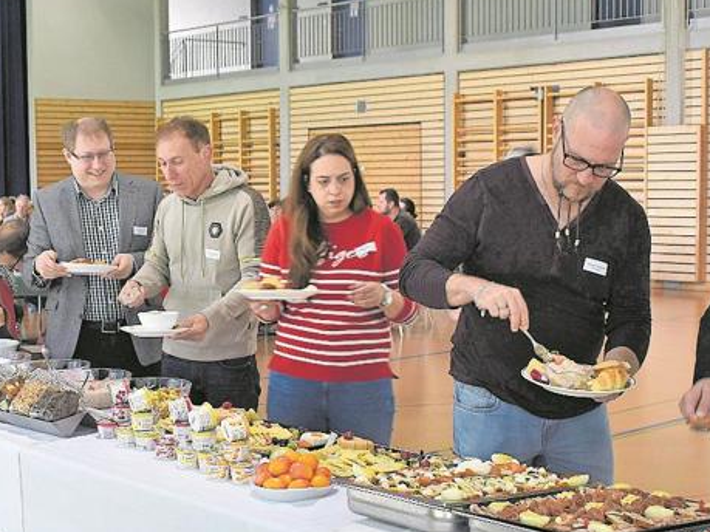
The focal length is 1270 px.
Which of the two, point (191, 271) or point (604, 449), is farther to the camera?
point (191, 271)

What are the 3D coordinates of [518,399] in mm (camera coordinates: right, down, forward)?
(341, 282, 2735)

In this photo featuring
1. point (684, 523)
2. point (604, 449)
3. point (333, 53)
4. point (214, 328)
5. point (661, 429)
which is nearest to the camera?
point (684, 523)

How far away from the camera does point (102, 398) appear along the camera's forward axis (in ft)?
10.8

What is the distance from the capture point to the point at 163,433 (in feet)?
9.74

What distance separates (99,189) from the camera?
4.06m

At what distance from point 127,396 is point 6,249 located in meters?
2.97

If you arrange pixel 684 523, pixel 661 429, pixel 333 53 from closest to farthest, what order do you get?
pixel 684 523
pixel 661 429
pixel 333 53

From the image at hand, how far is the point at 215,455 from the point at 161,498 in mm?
171

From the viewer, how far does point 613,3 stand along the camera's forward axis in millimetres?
20804

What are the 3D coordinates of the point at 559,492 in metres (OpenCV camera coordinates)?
(0.36, 0.40, 2.32)

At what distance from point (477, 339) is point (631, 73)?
1359cm

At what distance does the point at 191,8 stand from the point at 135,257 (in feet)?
78.0

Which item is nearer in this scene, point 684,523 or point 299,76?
point 684,523

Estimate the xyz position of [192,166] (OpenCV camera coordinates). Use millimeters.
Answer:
(-468, -288, 3645)

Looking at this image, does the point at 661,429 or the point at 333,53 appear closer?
the point at 661,429

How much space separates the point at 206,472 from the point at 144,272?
1.15 metres

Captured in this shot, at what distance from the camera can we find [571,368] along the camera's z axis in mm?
2536

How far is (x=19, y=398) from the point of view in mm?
3329

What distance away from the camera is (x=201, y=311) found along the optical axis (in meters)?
3.66

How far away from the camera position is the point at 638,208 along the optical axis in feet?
9.26

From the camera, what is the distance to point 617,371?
8.36 ft

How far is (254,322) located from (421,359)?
21.5 ft
